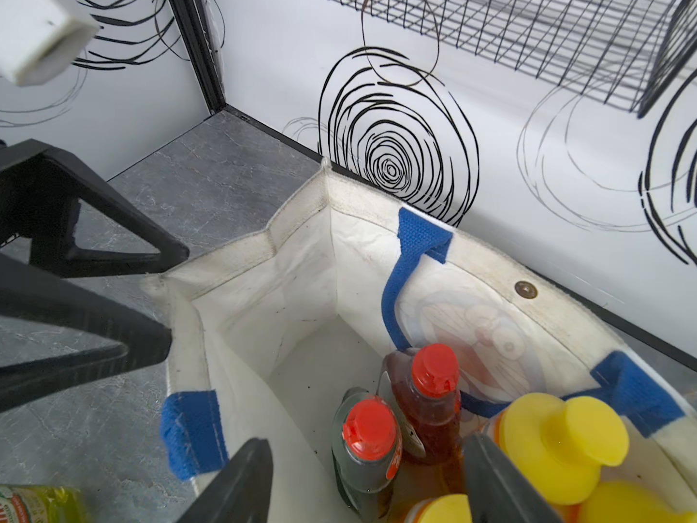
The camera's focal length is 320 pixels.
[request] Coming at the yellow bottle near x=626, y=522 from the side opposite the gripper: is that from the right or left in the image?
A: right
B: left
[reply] A
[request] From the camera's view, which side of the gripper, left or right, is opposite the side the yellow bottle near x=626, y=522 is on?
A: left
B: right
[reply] A
